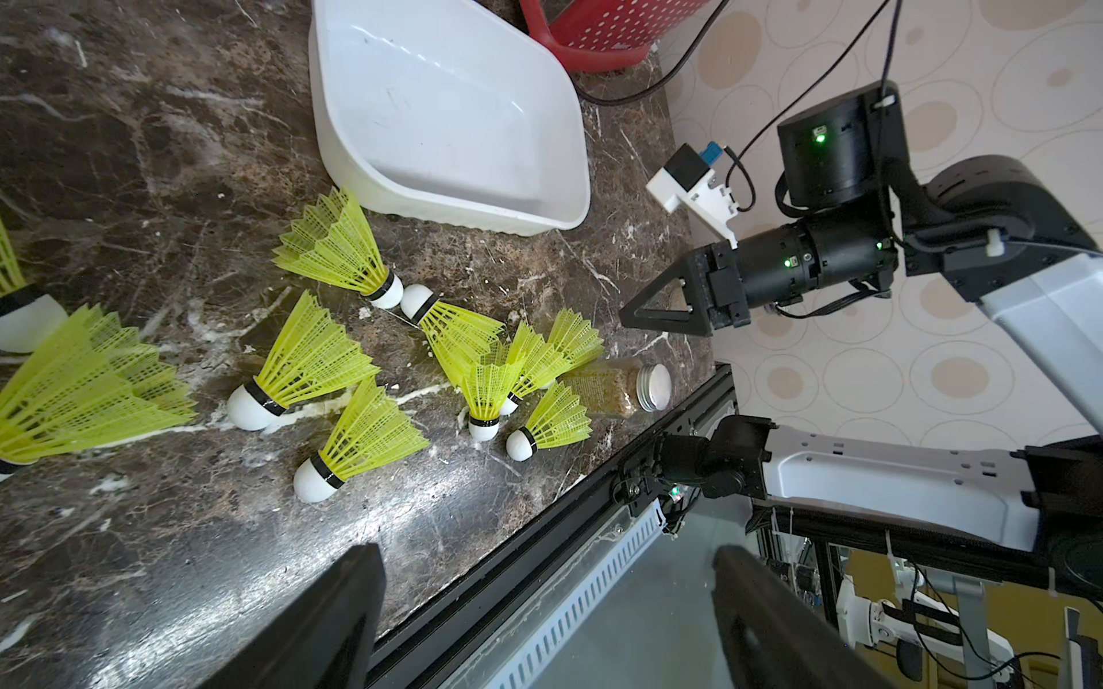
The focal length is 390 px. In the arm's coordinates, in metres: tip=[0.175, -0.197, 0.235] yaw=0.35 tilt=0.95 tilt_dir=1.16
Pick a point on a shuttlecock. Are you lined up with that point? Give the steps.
Shuttlecock: pixel (316, 362)
Going straight down, the gripper lands at: (318, 473)
Error right in the image ≈ -0.012 m
Error up in the image ≈ 0.062 m
Image right, in the arm's axes = (cos(yaw), sin(yaw)) = (cos(0.35), sin(0.35)) = (0.939, 0.343)
Image up, in the arm's axes = (-sin(yaw), cos(yaw)) = (-0.343, 0.939)
Move = error right × image right + error up × image up = -0.012 × (0.939, 0.343) + 0.062 × (-0.343, 0.939) = (-0.033, 0.054) m
New position = tip + move = (0.175, -0.197) + (-0.033, 0.054) = (0.142, -0.143) m
Distance to move = √((-0.033)² + 0.054²) = 0.063 m
Lined up (within 0.02 m)? 0.063 ≥ 0.02, so no
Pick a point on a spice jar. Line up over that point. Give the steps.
Spice jar: pixel (618, 388)
Going straight down, the gripper lands at: (318, 473)
Error right in the image ≈ 0.237 m
Error up in the image ≈ 0.055 m
Image right, in the arm's axes = (cos(yaw), sin(yaw)) = (cos(0.35), sin(0.35)) = (0.939, 0.343)
Image up, in the arm's axes = (-sin(yaw), cos(yaw)) = (-0.343, 0.939)
Move = error right × image right + error up × image up = 0.237 × (0.939, 0.343) + 0.055 × (-0.343, 0.939) = (0.204, 0.133) m
New position = tip + move = (0.175, -0.197) + (0.204, 0.133) = (0.379, -0.064) m
Distance to move = √(0.204² + 0.133²) = 0.244 m
Lined up to begin with (within 0.02 m)? 0.244 ≥ 0.02, so no
